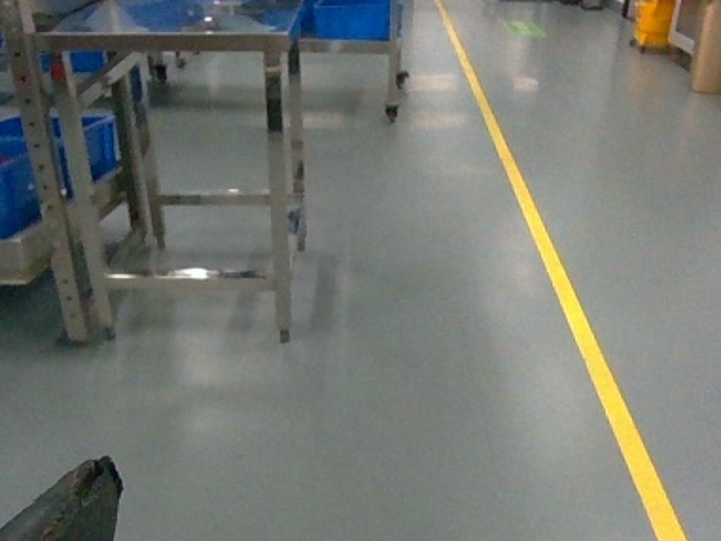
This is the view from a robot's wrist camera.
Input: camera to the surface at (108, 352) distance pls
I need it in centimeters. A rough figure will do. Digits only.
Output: 196
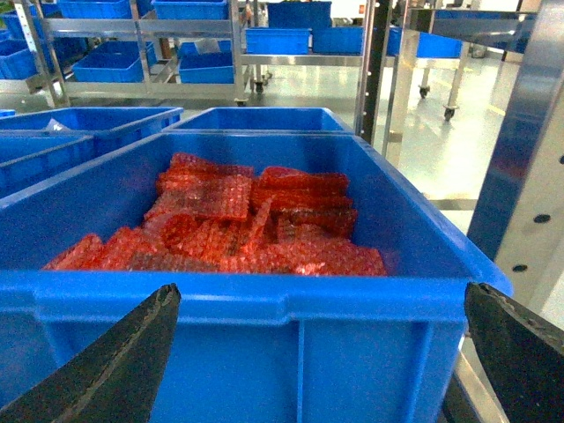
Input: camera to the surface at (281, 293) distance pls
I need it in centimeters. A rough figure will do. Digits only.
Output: 17
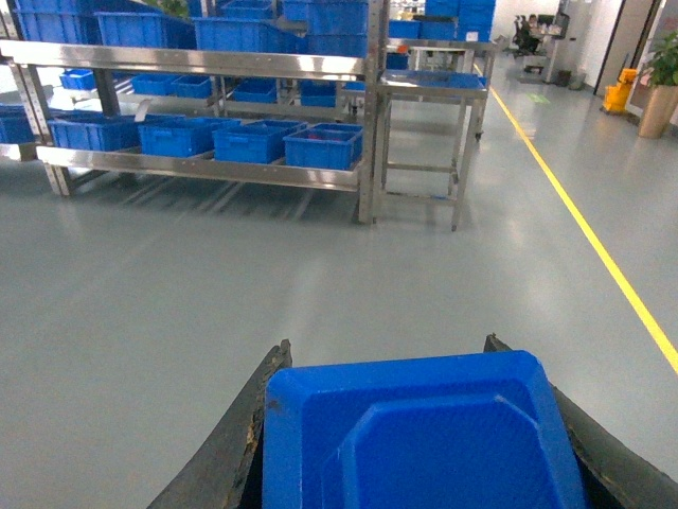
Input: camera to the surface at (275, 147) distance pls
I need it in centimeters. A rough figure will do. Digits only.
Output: 239
